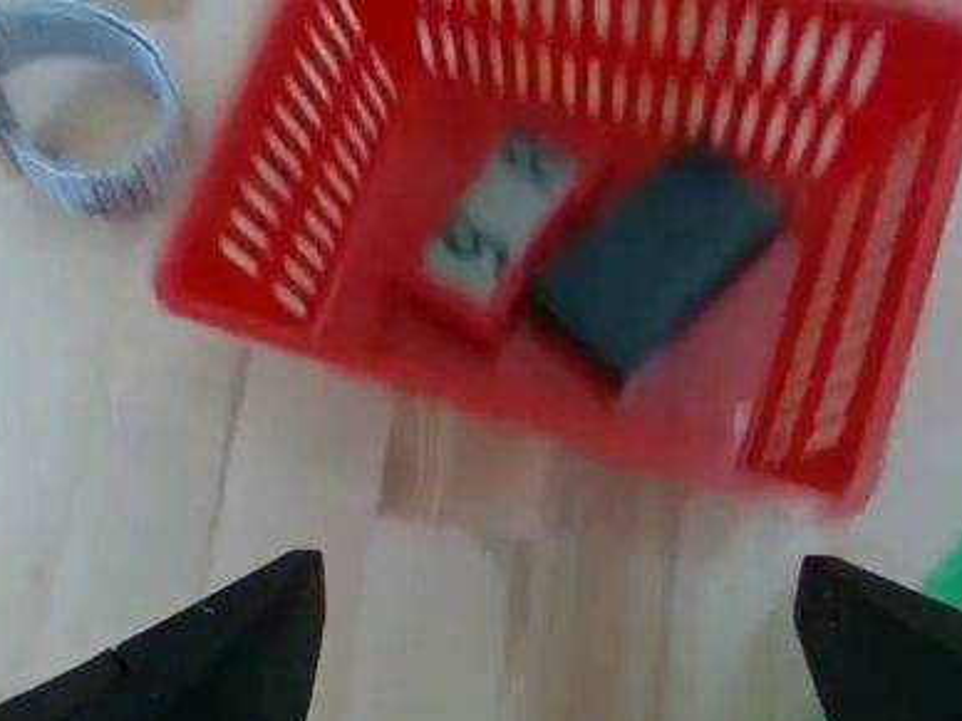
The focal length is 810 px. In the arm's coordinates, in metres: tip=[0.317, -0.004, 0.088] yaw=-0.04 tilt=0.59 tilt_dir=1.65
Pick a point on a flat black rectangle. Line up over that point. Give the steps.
Flat black rectangle: at (658, 249)
Spot straight below the gripper: (563, 614)
Error right in the image ~ 0.026 m
Error up in the image ~ 0.089 m
Image right, in the arm's axes = (cos(yaw), sin(yaw)) = (cos(-0.04), sin(-0.04)) = (0.999, -0.040)
Image up, in the arm's axes = (-sin(yaw), cos(yaw)) = (0.040, 0.999)
Move = error right * image right + error up * image up = 0.026 * (0.999, -0.040) + 0.089 * (0.040, 0.999) = (0.030, 0.088) m
Target = tip + move = (0.317, -0.004) + (0.030, 0.088) = (0.347, 0.084) m
Length of the move = sqrt(0.030**2 + 0.088**2) = 0.093 m
Lined up before moving (within 0.02 m)? 0.093 >= 0.02, so no
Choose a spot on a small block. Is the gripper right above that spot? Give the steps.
Small block: at (499, 226)
Spot straight below the gripper: (563, 614)
Error right in the image ~ -0.014 m
Error up in the image ~ 0.100 m
Image right, in the arm's axes = (cos(yaw), sin(yaw)) = (cos(-0.04), sin(-0.04)) = (0.999, -0.040)
Image up, in the arm's axes = (-sin(yaw), cos(yaw)) = (0.040, 0.999)
Move = error right * image right + error up * image up = -0.014 * (0.999, -0.040) + 0.100 * (0.040, 0.999) = (-0.010, 0.100) m
Target = tip + move = (0.317, -0.004) + (-0.010, 0.100) = (0.307, 0.096) m
Length of the move = sqrt((-0.010)**2 + 0.100**2) = 0.100 m
Lined up (within 0.02 m)? 0.100 >= 0.02, so no
